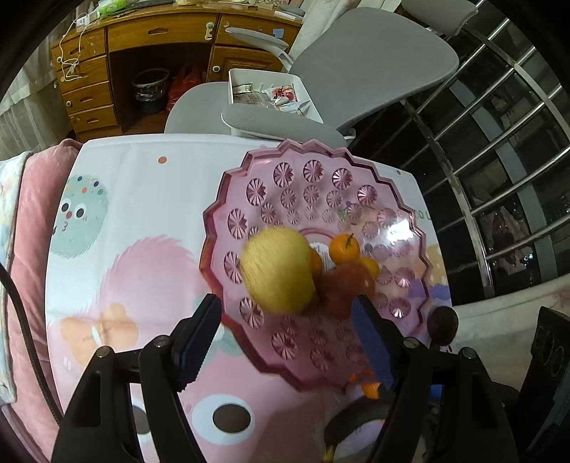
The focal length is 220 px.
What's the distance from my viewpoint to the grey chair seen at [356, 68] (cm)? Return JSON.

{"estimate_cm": 39.8}

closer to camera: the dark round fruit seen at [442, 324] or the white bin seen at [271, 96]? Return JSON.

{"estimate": "dark round fruit"}

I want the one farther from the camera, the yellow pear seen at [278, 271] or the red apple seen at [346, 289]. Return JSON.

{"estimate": "red apple"}

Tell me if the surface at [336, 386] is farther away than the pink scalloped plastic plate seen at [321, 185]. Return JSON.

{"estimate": false}

